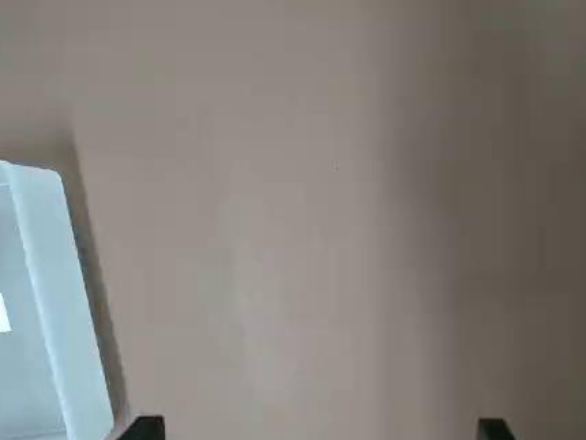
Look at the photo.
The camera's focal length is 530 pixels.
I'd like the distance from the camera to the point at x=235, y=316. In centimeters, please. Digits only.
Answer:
59.8
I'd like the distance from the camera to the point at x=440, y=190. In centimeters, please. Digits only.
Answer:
56.4
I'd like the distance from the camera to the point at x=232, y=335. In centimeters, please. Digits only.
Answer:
60.0
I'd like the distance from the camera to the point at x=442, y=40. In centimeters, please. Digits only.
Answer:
55.2
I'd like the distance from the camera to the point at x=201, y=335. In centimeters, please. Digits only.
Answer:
60.3
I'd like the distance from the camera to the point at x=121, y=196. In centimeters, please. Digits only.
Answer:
60.0
